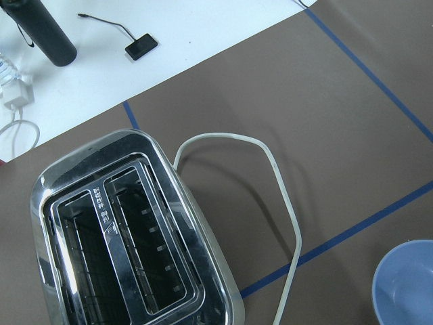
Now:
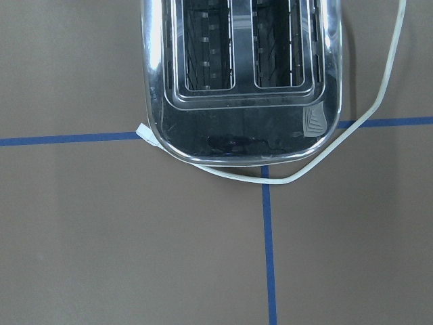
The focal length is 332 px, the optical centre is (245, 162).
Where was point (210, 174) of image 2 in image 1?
out of view
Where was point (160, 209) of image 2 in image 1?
out of view
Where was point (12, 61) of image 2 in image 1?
out of view
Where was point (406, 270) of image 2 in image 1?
out of view
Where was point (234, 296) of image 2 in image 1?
out of view
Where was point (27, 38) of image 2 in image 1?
out of view
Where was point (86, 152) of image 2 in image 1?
out of view
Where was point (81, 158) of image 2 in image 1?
out of view
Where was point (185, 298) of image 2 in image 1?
out of view
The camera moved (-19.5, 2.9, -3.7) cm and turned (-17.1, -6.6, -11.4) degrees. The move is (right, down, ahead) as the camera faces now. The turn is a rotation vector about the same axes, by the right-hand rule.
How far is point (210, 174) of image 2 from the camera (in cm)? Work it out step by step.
Same point in image 1: out of view, so can't triangulate
Depth by eye ~ 42.8 cm
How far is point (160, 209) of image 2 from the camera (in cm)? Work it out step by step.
Same point in image 1: out of view, so can't triangulate
Depth by eye ~ 42.4 cm
